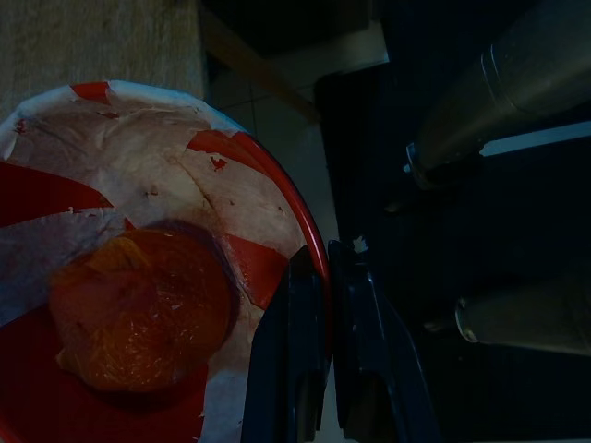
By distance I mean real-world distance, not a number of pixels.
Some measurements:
- Estimate the distance that separates pixel x=39, y=275 and pixel x=70, y=394.
- 4.7 cm.
- Say the depth of pixel x=142, y=233.
- 14.0 cm.
- Say which is more distant from the camera: pixel x=312, y=149 or pixel x=154, y=352.
- Pixel x=312, y=149.
- Is pixel x=39, y=275 nearer than 10 cm to the camera or not?
- Nope.
- ok so pixel x=364, y=274 and pixel x=70, y=394, which one is further away from the camera in this shot
- Pixel x=70, y=394.
